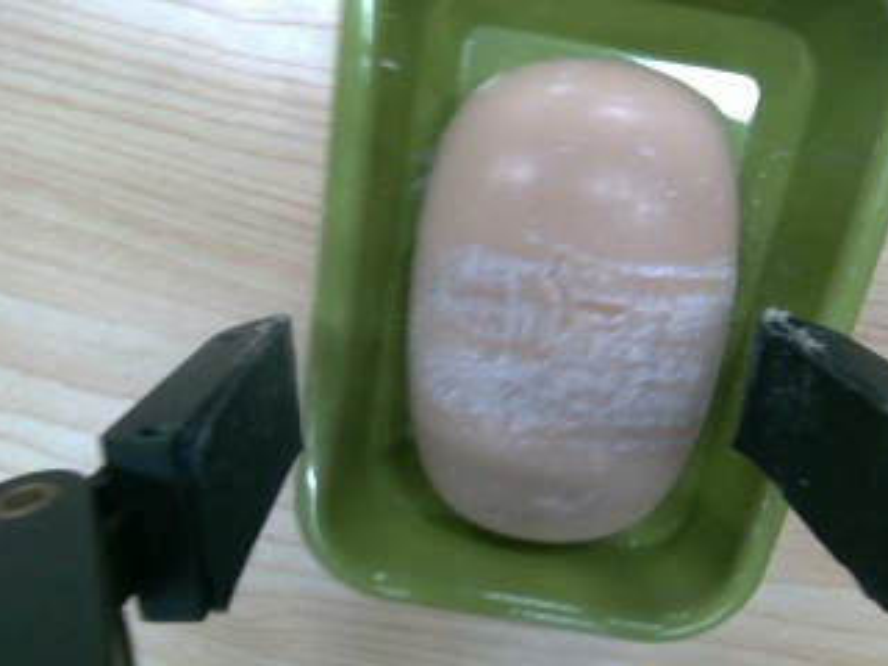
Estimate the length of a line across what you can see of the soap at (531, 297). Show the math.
Real size ≈ 4.6 cm
Opposite edges: (412, 286), (727, 315)
Size in the image = √((727 - 412)² + (315 - 286)²) = 316 px
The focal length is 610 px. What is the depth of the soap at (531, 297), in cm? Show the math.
Distance from the camera = focal length · real size / size in the image = 610 · 4.6 / 316 = 8.9 cm
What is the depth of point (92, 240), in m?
0.138
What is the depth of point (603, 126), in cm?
8.0
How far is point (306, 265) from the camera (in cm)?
13.7
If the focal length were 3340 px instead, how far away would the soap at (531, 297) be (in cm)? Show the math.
Distance from the camera = focal length · real size / size in the image = 3340 · 4.6 / 316 = 48.6 cm
